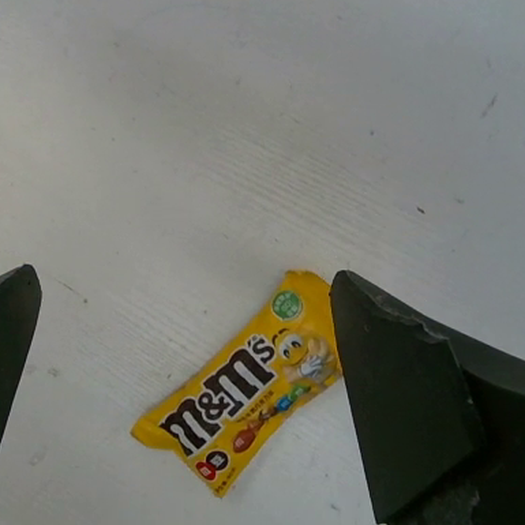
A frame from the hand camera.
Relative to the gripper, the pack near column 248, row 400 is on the right.
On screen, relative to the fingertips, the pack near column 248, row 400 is lower.
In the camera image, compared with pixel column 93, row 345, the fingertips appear higher.
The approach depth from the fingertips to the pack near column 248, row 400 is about 25 millimeters.
